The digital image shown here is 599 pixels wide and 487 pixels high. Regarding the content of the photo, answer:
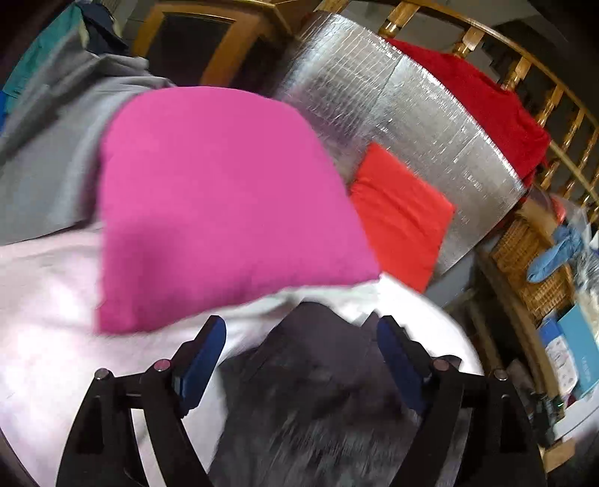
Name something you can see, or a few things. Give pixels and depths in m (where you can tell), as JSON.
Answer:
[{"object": "wicker basket", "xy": [524, 255]}, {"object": "wooden railing", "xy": [553, 101]}, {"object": "dark grey garment", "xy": [318, 393]}, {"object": "folded red garment", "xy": [401, 225], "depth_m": 0.641}, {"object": "silver foil mat", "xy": [393, 112], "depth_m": 0.585}, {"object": "pink cushion", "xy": [217, 202], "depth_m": 0.225}]

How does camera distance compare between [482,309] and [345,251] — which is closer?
[345,251]

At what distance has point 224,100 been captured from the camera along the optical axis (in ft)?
0.86

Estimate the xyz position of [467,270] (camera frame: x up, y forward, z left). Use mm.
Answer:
(-73, 866, -797)

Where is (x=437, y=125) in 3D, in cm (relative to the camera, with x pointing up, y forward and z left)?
(43.0, 56.8, -45.8)

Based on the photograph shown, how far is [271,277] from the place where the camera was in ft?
0.85

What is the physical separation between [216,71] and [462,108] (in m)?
0.77

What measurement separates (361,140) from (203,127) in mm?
586

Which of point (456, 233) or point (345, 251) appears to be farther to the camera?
point (456, 233)

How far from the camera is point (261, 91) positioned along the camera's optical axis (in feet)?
1.99

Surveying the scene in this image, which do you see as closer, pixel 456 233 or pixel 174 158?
pixel 174 158

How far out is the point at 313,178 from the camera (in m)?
0.31

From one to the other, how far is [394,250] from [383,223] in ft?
0.28

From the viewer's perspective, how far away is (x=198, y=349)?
0.08 m

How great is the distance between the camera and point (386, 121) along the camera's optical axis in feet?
2.00

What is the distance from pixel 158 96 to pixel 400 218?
2.204ft

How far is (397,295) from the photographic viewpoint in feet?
1.69

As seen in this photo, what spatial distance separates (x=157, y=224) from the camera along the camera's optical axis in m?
0.19
